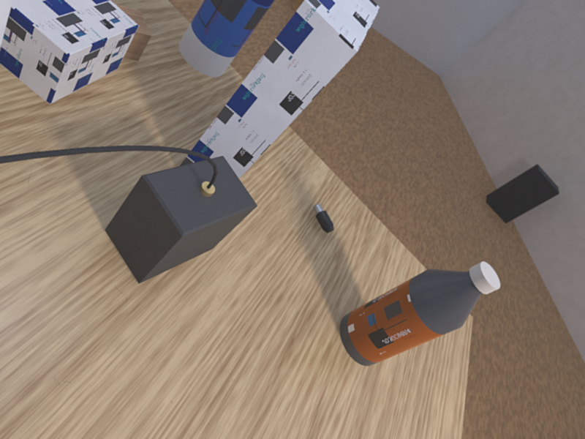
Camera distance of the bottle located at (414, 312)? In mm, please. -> 457
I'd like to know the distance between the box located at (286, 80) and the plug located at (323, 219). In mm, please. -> 250
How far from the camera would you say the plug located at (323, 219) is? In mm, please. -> 612
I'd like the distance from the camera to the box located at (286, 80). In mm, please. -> 404
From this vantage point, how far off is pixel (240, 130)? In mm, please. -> 451
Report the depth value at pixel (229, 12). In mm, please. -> 570
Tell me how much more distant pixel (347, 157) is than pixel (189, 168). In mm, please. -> 1892
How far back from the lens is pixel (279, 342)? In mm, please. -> 468
